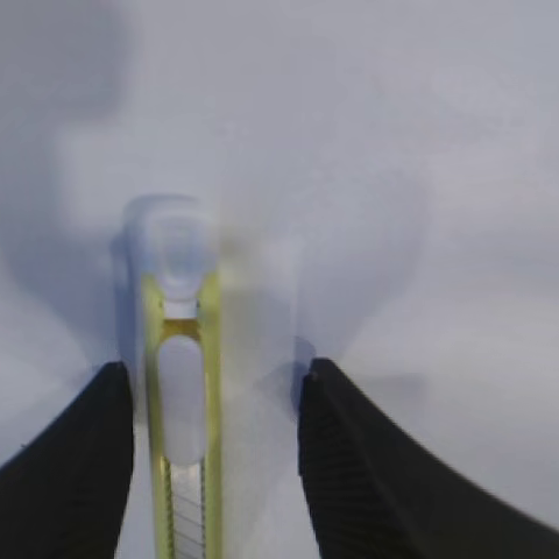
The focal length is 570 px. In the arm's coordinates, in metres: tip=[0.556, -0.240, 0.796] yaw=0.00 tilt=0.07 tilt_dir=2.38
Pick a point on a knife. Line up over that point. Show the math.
Knife: at (178, 441)
Where the gripper would land: (212, 377)
Offset right in the picture ≈ -0.007 m
Offset up in the picture ≈ -0.008 m
Picture right, in the arm's axes = (cos(yaw), sin(yaw)) = (cos(0.00), sin(0.00)) = (1.000, 0.000)
Picture up, in the arm's axes = (-sin(yaw), cos(yaw)) = (0.000, 1.000)
Move = offset right * picture right + offset up * picture up = -0.007 * (1.000, 0.000) + (-0.008) * (0.000, 1.000) = (-0.007, -0.008) m
Target = tip + move = (0.556, -0.240) + (-0.007, -0.008) = (0.549, -0.248) m
Distance to move = sqrt((-0.007)^2 + (-0.008)^2) = 0.011 m
Lined up before the move (within 0.02 m)? 0.011 < 0.02, so yes
